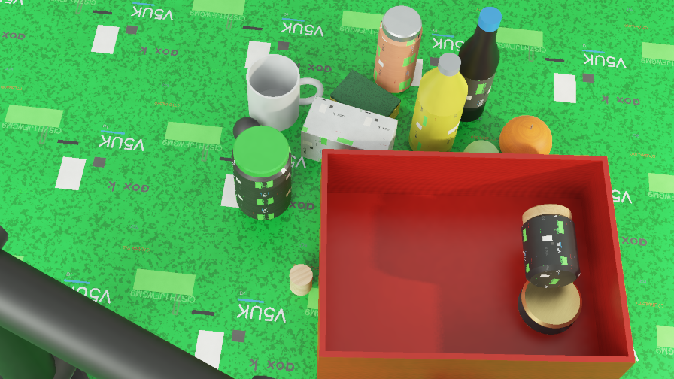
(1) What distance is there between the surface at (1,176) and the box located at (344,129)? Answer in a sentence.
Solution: In the real scene, the surface at (1,176) and the box located at (344,129) are separated by 0.52 m, point to point.
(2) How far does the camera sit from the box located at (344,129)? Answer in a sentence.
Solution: The range from the camera to the box located at (344,129) is 1.44 m.
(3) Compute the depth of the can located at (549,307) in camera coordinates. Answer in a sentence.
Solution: The photo places the can located at (549,307) at a depth of 1.37 m.
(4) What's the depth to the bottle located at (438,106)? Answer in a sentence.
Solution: From the lens, the bottle located at (438,106) is about 1.38 m away.
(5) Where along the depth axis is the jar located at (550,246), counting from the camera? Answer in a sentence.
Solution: The depth of the jar located at (550,246) is 1.33 m.
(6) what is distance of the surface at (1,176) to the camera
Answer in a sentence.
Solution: Along the camera's viewing axis, the surface at (1,176) is 1.47 m out.
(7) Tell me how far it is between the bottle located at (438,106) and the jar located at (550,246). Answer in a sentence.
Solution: The distance of the bottle located at (438,106) from the jar located at (550,246) is about 0.25 m.
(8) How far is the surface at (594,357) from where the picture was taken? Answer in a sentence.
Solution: The z-distance from the camera to the surface at (594,357) is 1.25 m.
